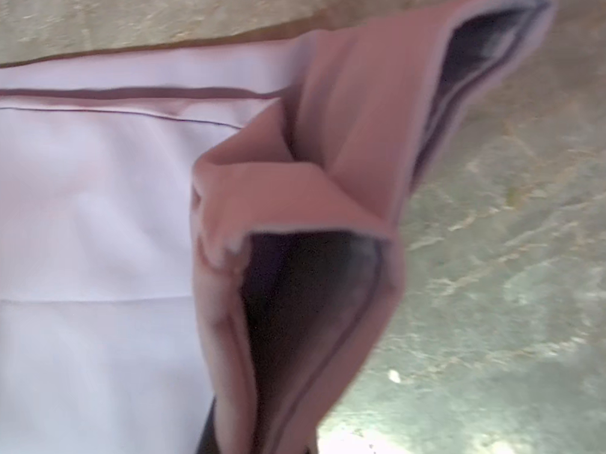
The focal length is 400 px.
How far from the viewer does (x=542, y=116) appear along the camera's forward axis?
0.658ft

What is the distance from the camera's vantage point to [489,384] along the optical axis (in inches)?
8.48

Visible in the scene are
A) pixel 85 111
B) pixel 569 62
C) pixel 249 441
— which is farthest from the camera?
pixel 85 111

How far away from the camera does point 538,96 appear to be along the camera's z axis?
200 mm

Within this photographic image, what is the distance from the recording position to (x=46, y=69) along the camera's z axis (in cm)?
23.2

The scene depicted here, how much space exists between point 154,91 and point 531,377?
233 millimetres

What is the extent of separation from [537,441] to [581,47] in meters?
0.168

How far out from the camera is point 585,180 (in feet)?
0.660

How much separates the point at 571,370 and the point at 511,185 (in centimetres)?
8.0

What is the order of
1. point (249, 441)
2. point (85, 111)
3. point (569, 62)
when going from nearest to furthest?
point (249, 441) < point (569, 62) < point (85, 111)

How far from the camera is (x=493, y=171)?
0.675 ft

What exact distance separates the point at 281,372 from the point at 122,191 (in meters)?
0.171

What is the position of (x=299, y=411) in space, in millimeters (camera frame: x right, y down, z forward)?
(-2, 31, 80)

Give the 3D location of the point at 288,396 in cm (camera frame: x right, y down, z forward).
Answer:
(-0.4, 2.9, 8.2)

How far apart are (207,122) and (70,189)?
0.095 meters

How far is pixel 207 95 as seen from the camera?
0.212 meters

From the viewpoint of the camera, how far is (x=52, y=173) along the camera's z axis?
0.226m

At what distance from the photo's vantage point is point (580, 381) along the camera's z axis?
0.688ft

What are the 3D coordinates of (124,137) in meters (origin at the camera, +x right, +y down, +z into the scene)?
(-0.103, -0.048, 0.216)

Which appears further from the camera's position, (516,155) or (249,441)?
(516,155)

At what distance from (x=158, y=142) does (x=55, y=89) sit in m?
0.088

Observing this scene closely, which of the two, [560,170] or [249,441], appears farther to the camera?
[560,170]
